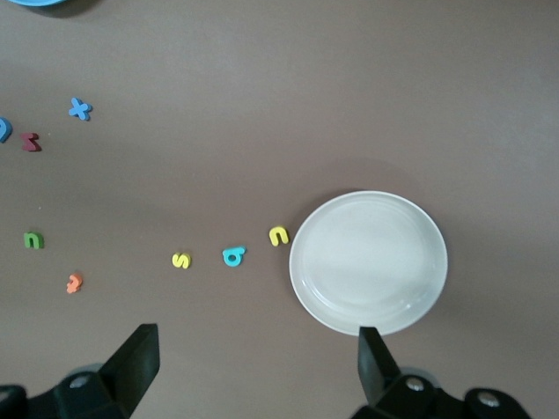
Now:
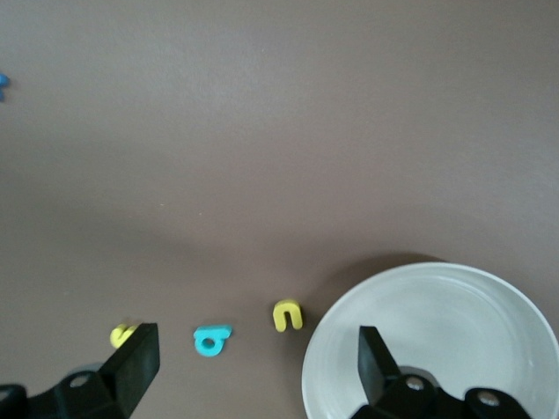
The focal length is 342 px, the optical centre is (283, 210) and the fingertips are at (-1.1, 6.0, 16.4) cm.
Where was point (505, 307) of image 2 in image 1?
[412, 217]
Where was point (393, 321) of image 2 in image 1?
[344, 233]
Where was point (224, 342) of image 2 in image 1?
[241, 256]
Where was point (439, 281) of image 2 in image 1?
[370, 204]
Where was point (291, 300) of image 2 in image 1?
[280, 225]
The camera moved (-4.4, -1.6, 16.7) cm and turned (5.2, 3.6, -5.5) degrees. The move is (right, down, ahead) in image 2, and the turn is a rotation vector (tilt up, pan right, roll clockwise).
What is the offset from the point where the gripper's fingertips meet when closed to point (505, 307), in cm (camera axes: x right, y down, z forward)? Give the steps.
Match in image 1: (412, 217)
Lens distortion: small
Without the rotation = (412, 217) rotated by (-5.2, -3.6, 5.5) degrees = (386, 259)
Disparity in x = 386 − 505 = -119 px
Pixels from centre = 386 − 283 = 103 px
Depth = (focal length × move right − pixels from centre × move ahead) ÷ disparity = (342 × (-4.4) − 103 × 16.7) ÷ (-119) = (-1504.8 − 1720.1) ÷ (-119) = -3224.9 ÷ (-119) = 27.1 cm
Right of the camera ≈ 17.8 cm
Down from the camera ≈ 7.8 cm
Offset = (right, down, depth) − fingertips = (17.8, 7.8, 27.1) − (-1.1, 6.0, 16.4) = (18.9, 1.8, 10.7) cm
Between the fingers? no
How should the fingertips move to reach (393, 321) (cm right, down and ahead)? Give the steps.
Match in image 1: (344, 233)
Lens distortion: small
Without the rotation = (344, 233) rotated by (-5.2, -3.6, 5.5) degrees = (319, 269)
Disparity in x = 319 − 393 = -74 px
Pixels from centre = 319 − 283 = 36 px
Depth = (focal length × move right − pixels from centre × move ahead) ÷ disparity = (342 × (-4.4) − 36 × 16.7) ÷ (-74) = (-1504.8 − 601.2) ÷ (-74) = -2106 ÷ (-74) = 28.5 cm
Right of the camera ≈ 9.2 cm
Down from the camera ≈ 9.4 cm
Offset = (right, down, depth) − fingertips = (9.2, 9.4, 28.5) − (-1.1, 6.0, 16.4) = (10.3, 3.4, 12.1) cm
Between the fingers? no
